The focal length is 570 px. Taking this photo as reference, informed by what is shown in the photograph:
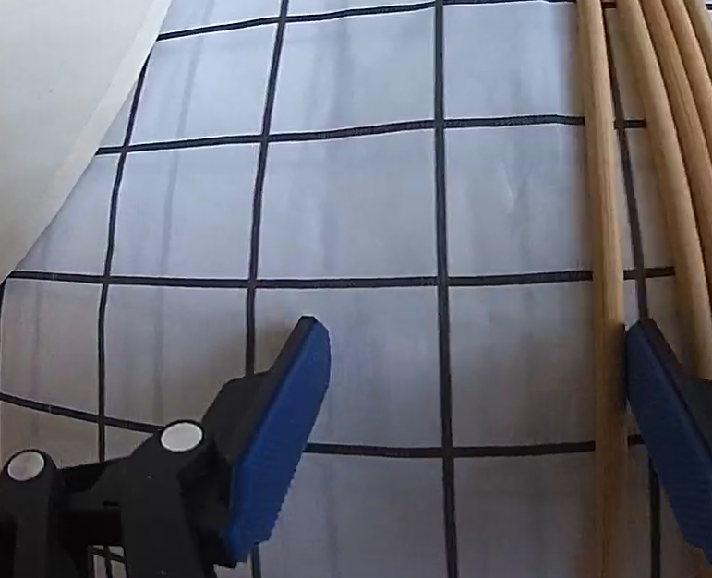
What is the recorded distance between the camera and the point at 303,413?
11.0 cm

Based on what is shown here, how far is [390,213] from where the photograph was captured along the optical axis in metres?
0.136

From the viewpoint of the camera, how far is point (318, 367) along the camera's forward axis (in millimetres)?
121

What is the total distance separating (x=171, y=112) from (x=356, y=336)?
0.285 ft

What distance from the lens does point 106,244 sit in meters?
0.155

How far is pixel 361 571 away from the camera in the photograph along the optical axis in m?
0.123

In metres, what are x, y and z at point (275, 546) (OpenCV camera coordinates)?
(-0.022, 0.063, 0.129)

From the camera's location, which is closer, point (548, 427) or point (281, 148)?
point (548, 427)

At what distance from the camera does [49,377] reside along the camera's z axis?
0.153 m

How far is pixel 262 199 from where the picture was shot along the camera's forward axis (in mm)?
145

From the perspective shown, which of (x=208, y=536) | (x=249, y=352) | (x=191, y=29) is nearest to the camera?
(x=208, y=536)

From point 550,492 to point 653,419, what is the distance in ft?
0.107

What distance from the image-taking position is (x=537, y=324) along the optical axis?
12.3 centimetres

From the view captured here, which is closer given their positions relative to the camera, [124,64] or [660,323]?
[660,323]

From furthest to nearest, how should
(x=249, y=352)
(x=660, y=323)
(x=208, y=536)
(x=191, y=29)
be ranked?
(x=191, y=29)
(x=249, y=352)
(x=660, y=323)
(x=208, y=536)

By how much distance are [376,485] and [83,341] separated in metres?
0.091

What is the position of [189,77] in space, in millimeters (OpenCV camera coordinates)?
(-53, -61, 158)

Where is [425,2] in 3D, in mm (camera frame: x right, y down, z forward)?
(18, -81, 145)

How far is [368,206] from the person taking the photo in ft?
0.451

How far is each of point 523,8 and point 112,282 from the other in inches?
5.48

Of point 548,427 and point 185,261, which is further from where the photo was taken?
point 185,261

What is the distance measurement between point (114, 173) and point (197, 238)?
0.038 m

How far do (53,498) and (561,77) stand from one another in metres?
0.144
